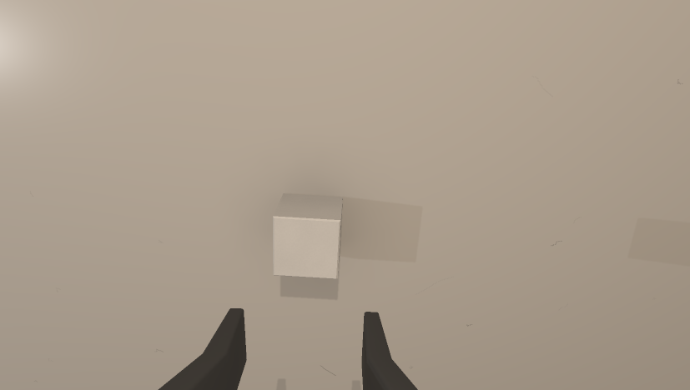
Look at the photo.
* **Euclidean distance the surface at (x=568, y=368) to the cube @ (x=307, y=236) (inches):** 8.0
* **Euclidean distance the surface at (x=592, y=362) to the surface at (x=591, y=37) (inches):** 8.0
* **Euclidean distance the surface at (x=445, y=120) to the surface at (x=113, y=370) (inches):** 10.8
* **Euclidean distance the surface at (x=400, y=151) to the surface at (x=131, y=141) (inches):** 5.8
* **the cube @ (x=307, y=236) observed depth (inches):** 8.4
* **the surface at (x=445, y=120) depth (inches):** 8.9
